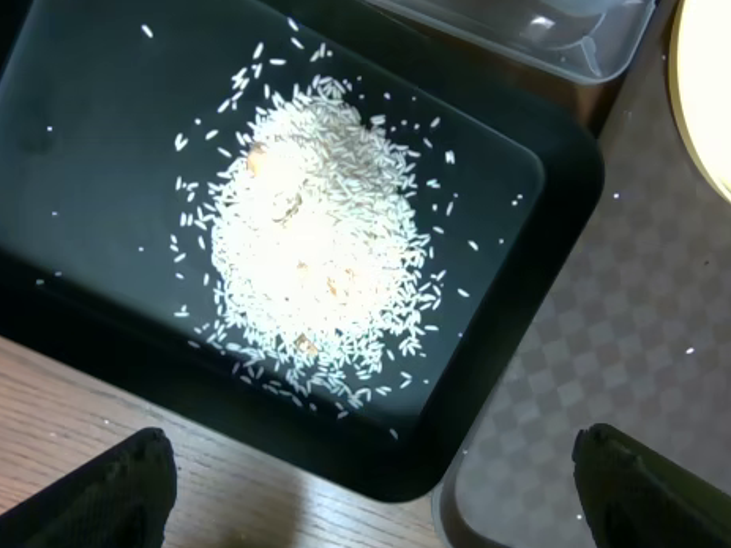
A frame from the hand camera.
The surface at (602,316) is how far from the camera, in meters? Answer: 0.264 m
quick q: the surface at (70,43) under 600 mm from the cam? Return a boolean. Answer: true
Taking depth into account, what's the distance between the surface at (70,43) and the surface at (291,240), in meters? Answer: 0.134 m
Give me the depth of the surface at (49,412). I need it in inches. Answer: 10.4 in
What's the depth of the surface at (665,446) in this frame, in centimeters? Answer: 27.7 cm
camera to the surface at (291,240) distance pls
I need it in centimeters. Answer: 24.8 cm
